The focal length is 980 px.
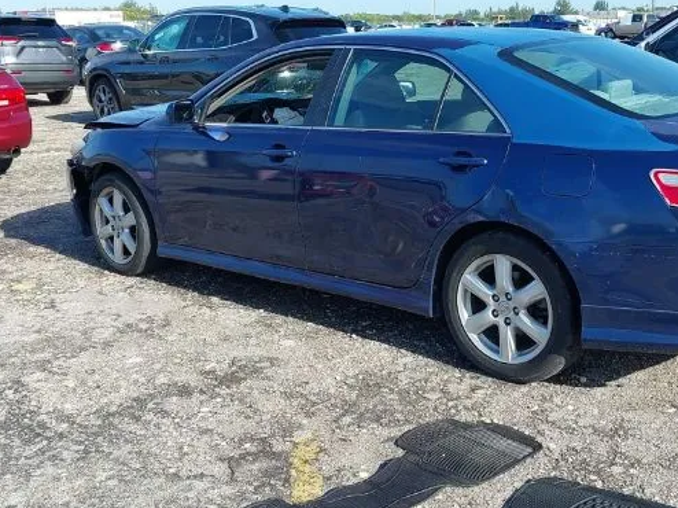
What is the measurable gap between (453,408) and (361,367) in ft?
2.18

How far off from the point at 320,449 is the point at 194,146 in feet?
8.11

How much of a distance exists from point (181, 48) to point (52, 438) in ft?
28.4

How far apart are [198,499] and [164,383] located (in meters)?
1.17

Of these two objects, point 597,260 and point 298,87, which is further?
point 298,87

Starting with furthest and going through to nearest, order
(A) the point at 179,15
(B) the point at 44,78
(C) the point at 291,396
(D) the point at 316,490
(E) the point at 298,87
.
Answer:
(B) the point at 44,78
(A) the point at 179,15
(E) the point at 298,87
(C) the point at 291,396
(D) the point at 316,490

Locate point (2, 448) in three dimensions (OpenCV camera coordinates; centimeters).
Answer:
(-139, 80, 416)

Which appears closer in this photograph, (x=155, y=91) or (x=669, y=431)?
(x=669, y=431)

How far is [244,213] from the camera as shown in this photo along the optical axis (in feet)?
18.3

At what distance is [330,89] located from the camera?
207 inches

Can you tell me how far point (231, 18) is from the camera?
1164cm

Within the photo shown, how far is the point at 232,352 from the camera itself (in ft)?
16.9

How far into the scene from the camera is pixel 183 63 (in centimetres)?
1205

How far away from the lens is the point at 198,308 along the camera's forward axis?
5.91 m

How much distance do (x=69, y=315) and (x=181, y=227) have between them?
0.83 m

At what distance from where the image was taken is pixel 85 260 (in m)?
7.11

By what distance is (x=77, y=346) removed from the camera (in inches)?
210

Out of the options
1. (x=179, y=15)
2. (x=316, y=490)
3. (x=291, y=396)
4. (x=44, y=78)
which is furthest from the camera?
(x=44, y=78)

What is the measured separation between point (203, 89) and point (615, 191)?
2.95 meters

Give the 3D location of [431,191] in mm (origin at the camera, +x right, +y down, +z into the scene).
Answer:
(437, -295, 4607)

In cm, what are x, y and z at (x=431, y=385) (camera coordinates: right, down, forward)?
(43, 61, 459)

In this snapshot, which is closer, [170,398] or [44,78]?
[170,398]

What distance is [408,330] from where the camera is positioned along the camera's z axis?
5.34 meters
